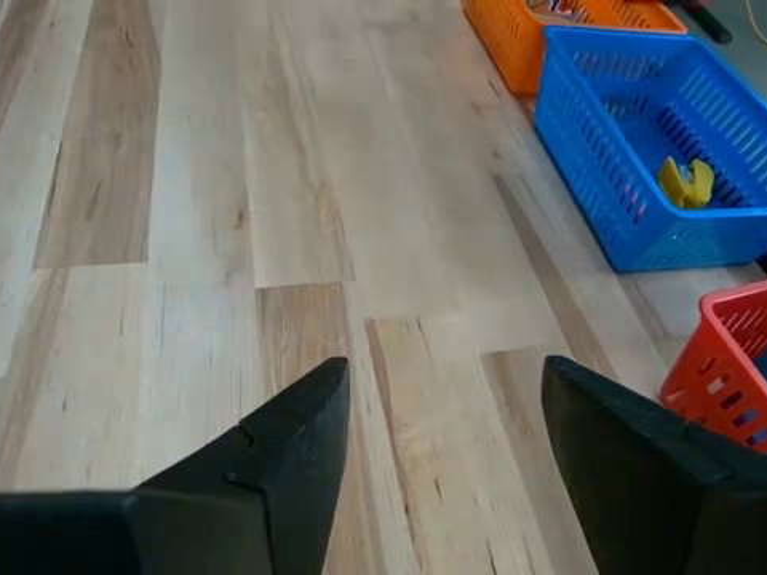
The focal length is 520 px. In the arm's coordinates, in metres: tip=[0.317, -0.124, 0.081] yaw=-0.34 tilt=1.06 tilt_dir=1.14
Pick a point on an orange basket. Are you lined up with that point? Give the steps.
Orange basket: pixel (510, 29)
Spot straight below the gripper: (394, 508)
Gap right in the image ≈ 0.065 m
Gap up in the image ≈ 0.287 m
Image right, in the arm's axes = (cos(yaw), sin(yaw)) = (cos(-0.34), sin(-0.34)) = (0.943, -0.333)
Image up, in the arm's axes = (-sin(yaw), cos(yaw)) = (0.333, 0.943)
Move = gap right × image right + gap up × image up = 0.065 × (0.943, -0.333) + 0.287 × (0.333, 0.943) = (0.157, 0.249) m
Goal = tip + move = (0.317, -0.124) + (0.157, 0.249) = (0.474, 0.125) m
Length of the move = √(0.157² + 0.249²) = 0.294 m
Lined up (within 0.02 m)? 0.294 ≥ 0.02, so no
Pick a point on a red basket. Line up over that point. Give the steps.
Red basket: pixel (716, 390)
Spot straight below the gripper: (394, 508)
Gap right in the image ≈ 0.114 m
Gap up in the image ≈ 0.036 m
Image right, in the arm's axes = (cos(yaw), sin(yaw)) = (cos(-0.34), sin(-0.34)) = (0.943, -0.333)
Image up, in the arm's axes = (-sin(yaw), cos(yaw)) = (0.333, 0.943)
Move = gap right × image right + gap up × image up = 0.114 × (0.943, -0.333) + 0.036 × (0.333, 0.943) = (0.119, -0.004) m
Goal = tip + move = (0.317, -0.124) + (0.119, -0.004) = (0.436, -0.128) m
Length of the move = √(0.119² + (-0.004)²) = 0.119 m
Lined up before the move (within 0.02 m)? 0.119 ≥ 0.02, so no
